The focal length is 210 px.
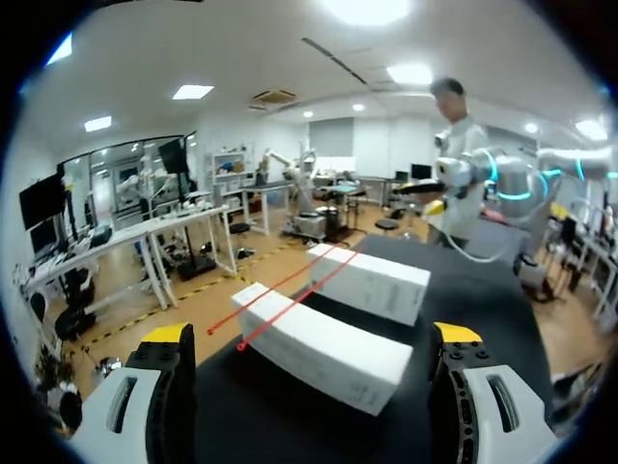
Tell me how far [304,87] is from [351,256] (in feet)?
12.48

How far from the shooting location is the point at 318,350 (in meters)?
0.22

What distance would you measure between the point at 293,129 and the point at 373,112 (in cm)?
241.2

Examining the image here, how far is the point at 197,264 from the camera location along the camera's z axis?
7.008 feet

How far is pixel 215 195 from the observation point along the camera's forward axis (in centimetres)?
166.5

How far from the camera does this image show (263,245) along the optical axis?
282.9 centimetres

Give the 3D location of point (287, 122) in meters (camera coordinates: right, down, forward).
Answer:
(-0.768, -3.382, 5.220)

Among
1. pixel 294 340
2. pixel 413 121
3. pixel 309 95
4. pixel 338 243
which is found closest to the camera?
pixel 294 340

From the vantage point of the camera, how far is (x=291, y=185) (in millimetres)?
3255

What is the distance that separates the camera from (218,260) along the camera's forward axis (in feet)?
7.69

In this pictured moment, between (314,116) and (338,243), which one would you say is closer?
(338,243)

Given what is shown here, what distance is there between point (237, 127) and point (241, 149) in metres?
0.64

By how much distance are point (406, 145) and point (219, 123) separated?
4.57 metres

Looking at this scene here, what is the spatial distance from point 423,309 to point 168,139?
6.67m

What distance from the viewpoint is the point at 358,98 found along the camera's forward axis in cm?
328.6

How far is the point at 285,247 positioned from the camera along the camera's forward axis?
8.965 feet

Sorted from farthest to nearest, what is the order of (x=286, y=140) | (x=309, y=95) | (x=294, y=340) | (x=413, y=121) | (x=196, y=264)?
(x=286, y=140) → (x=413, y=121) → (x=309, y=95) → (x=196, y=264) → (x=294, y=340)

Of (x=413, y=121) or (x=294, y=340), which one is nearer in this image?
(x=294, y=340)

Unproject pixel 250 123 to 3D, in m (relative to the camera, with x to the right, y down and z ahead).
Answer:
(-1.618, -2.962, 4.467)

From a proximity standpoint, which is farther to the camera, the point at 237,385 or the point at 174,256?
the point at 174,256

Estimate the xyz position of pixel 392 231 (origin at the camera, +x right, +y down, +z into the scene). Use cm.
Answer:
(131.0, -12.3, 323.2)

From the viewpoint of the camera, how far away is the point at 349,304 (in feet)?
1.51

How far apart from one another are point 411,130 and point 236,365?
5.44 m
